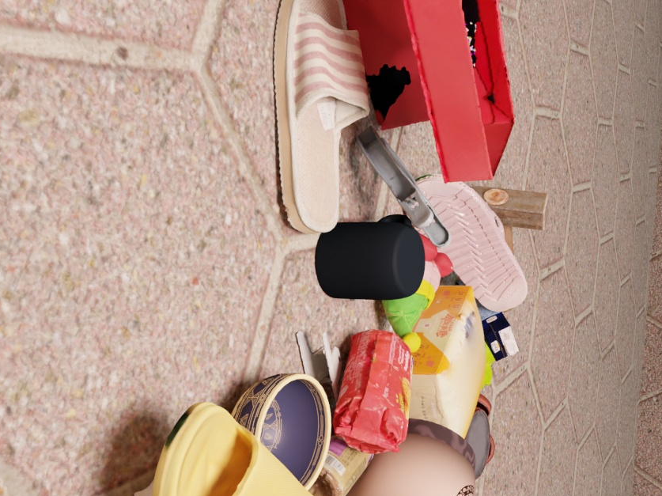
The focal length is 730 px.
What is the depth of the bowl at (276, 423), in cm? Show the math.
Opposite edges: (242, 393), (321, 470)
Actual size ≈ 10.0 cm
Size in the image = √((321 − 242)² + (470 − 393)²) = 110 px
Distance from the camera = focal length × actual size ÷ size in the image = 730 × 10.0 ÷ 110 = 66.4 cm
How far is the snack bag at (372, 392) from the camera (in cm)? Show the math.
Opposite edges: (390, 332), (363, 452)
Actual size ≈ 13.2 cm
Size in the image = √((390 − 363)² + (452 − 332)²) = 123 px
Distance from the camera = focal length × actual size ÷ size in the image = 730 × 13.2 ÷ 123 = 78.3 cm
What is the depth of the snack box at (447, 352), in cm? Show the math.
Opposite edges: (462, 285), (453, 432)
Actual size ≈ 19.5 cm
Size in the image = √((462 − 453)² + (432 − 285)²) = 147 px
Distance from the camera = focal length × actual size ÷ size in the image = 730 × 19.5 ÷ 147 = 96.8 cm
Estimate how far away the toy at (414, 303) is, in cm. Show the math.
Opposite edges: (434, 245), (396, 333)
Actual size ≈ 11.7 cm
Size in the image = √((434 − 396)² + (333 − 245)²) = 96 px
Distance from the camera = focal length × actual size ÷ size in the image = 730 × 11.7 ÷ 96 = 89.0 cm
